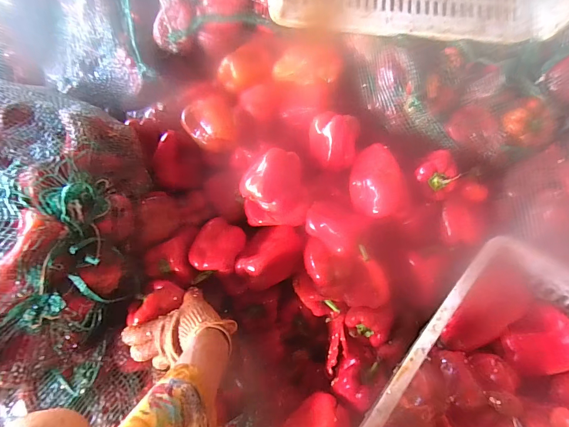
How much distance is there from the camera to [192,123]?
590 mm

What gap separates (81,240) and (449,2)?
73.2cm

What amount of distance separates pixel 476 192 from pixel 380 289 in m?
0.232

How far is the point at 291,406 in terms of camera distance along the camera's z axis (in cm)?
55.7

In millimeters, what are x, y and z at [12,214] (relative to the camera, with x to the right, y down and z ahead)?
(-344, 1, 433)

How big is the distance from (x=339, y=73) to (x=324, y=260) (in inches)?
13.66

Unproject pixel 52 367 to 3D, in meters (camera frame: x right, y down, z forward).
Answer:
(-0.322, 0.213, 0.475)

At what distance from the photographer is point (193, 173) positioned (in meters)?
0.644

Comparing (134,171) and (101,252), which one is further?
(134,171)

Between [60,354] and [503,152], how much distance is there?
0.753m

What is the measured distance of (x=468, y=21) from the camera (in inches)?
24.31

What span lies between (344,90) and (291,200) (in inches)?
9.82

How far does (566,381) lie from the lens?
17.78 inches

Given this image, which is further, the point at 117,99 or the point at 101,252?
the point at 117,99

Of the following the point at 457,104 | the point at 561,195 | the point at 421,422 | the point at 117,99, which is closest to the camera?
the point at 421,422

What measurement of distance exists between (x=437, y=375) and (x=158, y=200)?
19.16 inches

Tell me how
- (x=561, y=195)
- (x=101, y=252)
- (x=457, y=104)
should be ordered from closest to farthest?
(x=101, y=252)
(x=561, y=195)
(x=457, y=104)

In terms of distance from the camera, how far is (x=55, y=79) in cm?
84.3

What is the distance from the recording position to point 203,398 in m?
0.330

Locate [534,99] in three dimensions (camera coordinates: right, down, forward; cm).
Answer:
(42.1, -19.2, 57.6)

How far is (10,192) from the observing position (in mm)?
437

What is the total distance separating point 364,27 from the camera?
627mm

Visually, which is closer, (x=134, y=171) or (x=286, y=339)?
(x=134, y=171)
